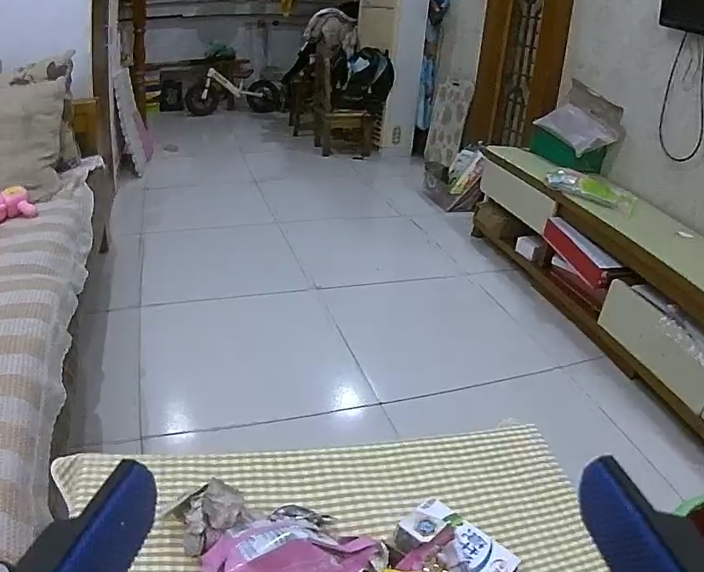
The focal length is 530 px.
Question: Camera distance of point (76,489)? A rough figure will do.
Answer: 0.47 metres.

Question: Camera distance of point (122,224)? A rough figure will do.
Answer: 2.15 metres.

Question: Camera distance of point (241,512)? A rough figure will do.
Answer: 0.42 metres.

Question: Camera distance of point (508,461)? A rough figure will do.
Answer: 0.56 metres.

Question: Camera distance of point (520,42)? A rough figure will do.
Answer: 2.29 metres.

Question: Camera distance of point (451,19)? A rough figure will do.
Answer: 2.91 metres.

